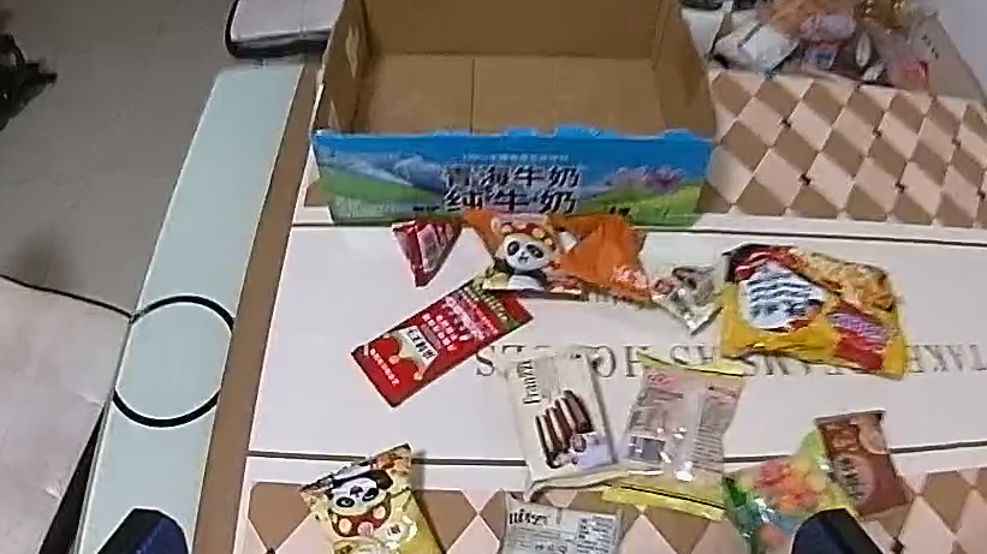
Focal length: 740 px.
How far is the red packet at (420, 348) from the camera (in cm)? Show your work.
Actual size: about 12.9 cm
Opposite edges: (370, 380), (502, 297)
Apparent size = sqrt((502 - 370)^2 + (380 - 297)^2) = 156 px
Depth = focal length * actual size / apparent size = 740 * 12.9 / 156 = 61.2 cm
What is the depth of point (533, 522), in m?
0.491
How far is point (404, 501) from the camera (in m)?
0.495
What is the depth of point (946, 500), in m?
0.507
